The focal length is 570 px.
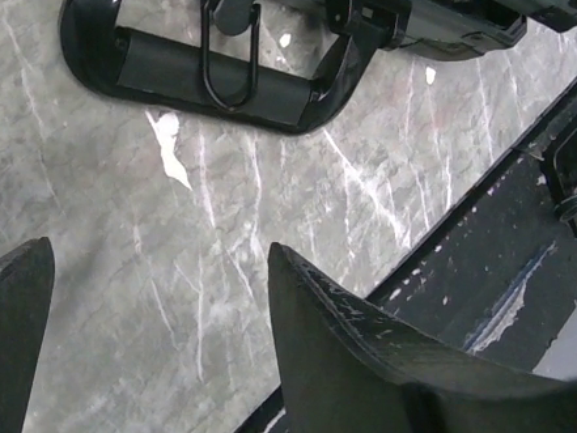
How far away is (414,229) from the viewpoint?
1.086 ft

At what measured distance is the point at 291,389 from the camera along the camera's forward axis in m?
0.12

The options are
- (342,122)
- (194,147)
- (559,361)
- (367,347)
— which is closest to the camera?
(367,347)

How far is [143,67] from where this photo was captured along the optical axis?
0.665 ft

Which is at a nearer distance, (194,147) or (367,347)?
(367,347)

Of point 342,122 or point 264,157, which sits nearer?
point 264,157

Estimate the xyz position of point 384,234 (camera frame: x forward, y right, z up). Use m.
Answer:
(0.315, 0.048, -0.009)

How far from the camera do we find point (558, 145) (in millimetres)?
410

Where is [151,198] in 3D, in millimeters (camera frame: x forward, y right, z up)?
(226, -57, 7)

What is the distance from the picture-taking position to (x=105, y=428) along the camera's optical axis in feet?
0.70

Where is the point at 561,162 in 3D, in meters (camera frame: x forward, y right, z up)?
(0.411, 0.177, 0.037)

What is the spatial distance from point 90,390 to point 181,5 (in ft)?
0.53

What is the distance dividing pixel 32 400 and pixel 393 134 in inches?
8.83

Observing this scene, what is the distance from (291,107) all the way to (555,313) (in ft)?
0.85

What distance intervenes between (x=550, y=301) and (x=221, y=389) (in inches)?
9.98

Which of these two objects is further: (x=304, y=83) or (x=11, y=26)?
(x=304, y=83)

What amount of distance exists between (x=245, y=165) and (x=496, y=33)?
14.0 cm

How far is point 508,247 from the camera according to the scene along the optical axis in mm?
384

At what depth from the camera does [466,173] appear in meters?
0.36

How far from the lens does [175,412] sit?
9.22 inches

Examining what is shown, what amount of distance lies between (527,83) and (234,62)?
0.834 feet

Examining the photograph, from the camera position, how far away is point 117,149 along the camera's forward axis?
0.710ft

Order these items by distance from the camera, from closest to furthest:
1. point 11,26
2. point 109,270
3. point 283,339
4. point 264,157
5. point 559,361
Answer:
point 283,339 → point 11,26 → point 109,270 → point 264,157 → point 559,361
